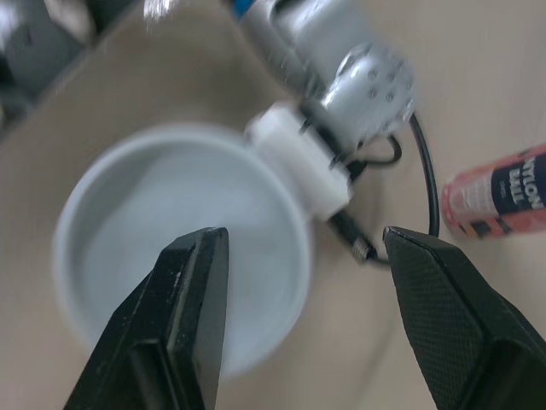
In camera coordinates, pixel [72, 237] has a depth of 91 mm.
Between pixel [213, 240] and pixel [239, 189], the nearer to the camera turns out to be pixel [213, 240].
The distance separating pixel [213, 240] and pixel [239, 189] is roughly 30 mm.
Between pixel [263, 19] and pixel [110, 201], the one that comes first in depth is pixel [110, 201].
